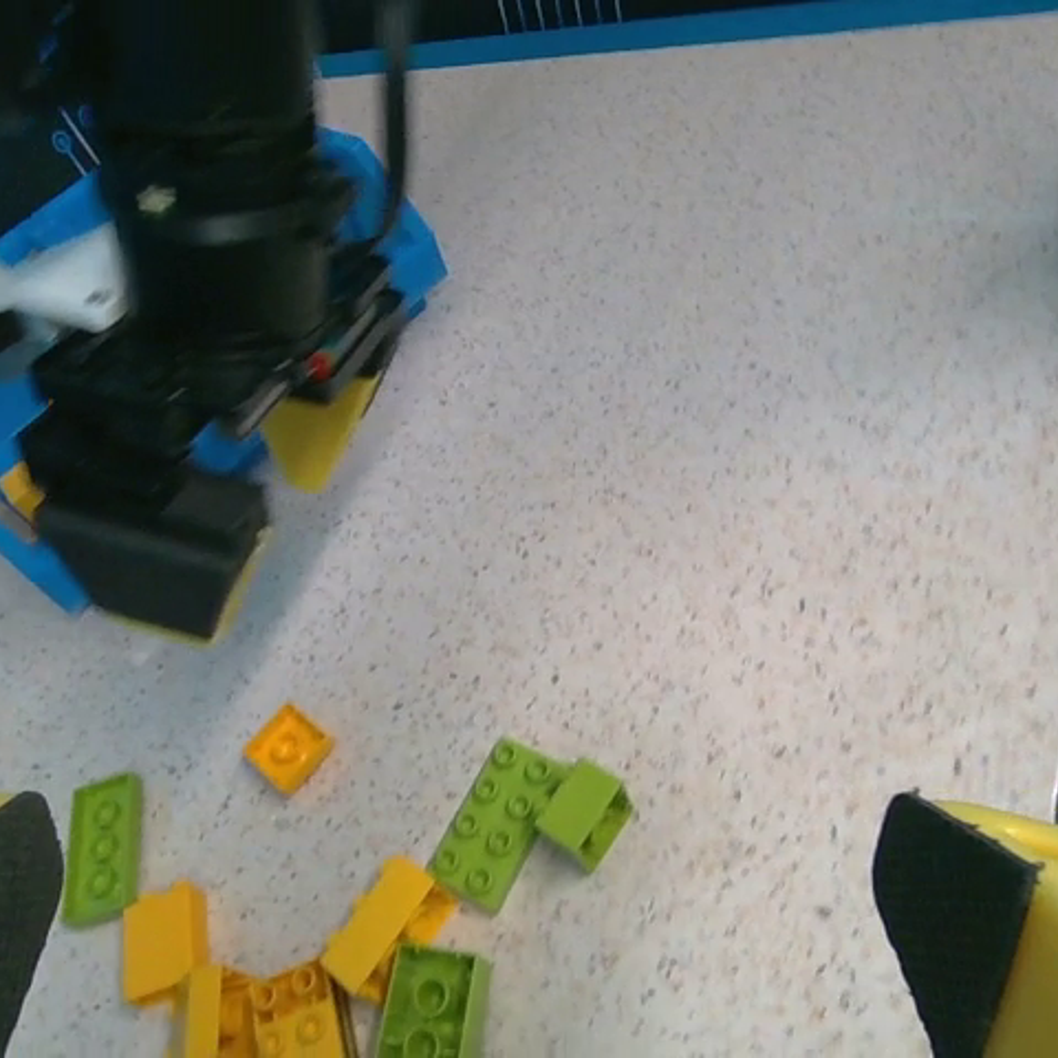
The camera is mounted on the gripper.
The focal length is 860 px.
Q: Not the length, the width: how wide is the small orange brick located at (x=289, y=746)? In millimetres, please. Tell me briefly.
A: The real-world width of the small orange brick located at (x=289, y=746) is close to 34 millimetres.
Q: I'd like the distance from the camera to the green brick located at (x=501, y=825). In millimetres, please. Tell me briefly.
A: The distance between the lens and the green brick located at (x=501, y=825) is 340 millimetres.
Q: What is the distance between the camera and the small orange brick located at (x=289, y=746)? In millimetres, please. Tell me briefly.
A: Looking through the camera, the small orange brick located at (x=289, y=746) is about 395 millimetres away.
